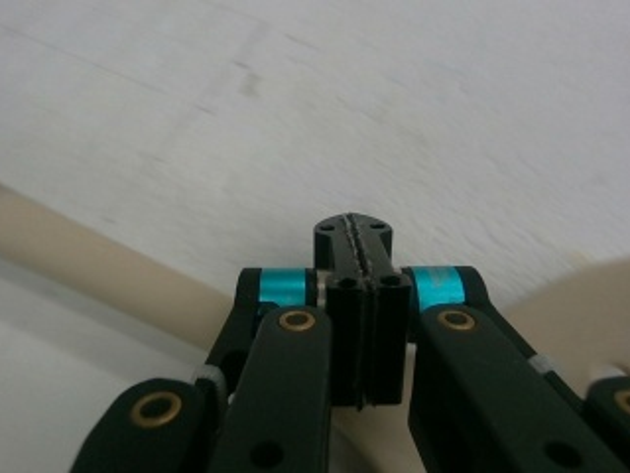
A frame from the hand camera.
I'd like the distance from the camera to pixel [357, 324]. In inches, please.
3 inches.
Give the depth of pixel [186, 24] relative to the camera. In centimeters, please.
16 centimeters.
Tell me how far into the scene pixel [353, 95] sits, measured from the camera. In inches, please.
6 inches.
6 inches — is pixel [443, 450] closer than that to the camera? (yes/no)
Yes.
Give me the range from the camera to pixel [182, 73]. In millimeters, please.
145 millimeters.
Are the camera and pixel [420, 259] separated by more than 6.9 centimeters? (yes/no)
Yes.
